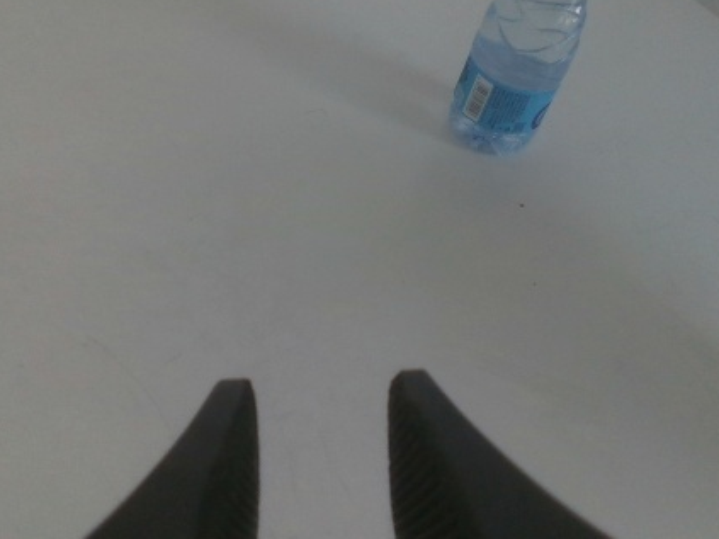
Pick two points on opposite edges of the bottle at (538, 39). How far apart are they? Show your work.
True span ≈ 6.1 cm
Endpoints: (487, 15), (573, 55)
Apparent span = √((573 − 487)² + (55 − 15)²) = 95 px
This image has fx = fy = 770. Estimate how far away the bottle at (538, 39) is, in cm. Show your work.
Distance from the camera = focal length × true span ÷ apparent span = 770 × 6.1 ÷ 95 = 49.4 cm
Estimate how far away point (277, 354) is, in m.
0.40
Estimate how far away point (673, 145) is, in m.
0.59
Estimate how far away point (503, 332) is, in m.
0.44
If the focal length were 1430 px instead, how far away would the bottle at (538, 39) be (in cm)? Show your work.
Distance from the camera = focal length × true span ÷ apparent span = 1430 × 6.1 ÷ 95 = 91.8 cm
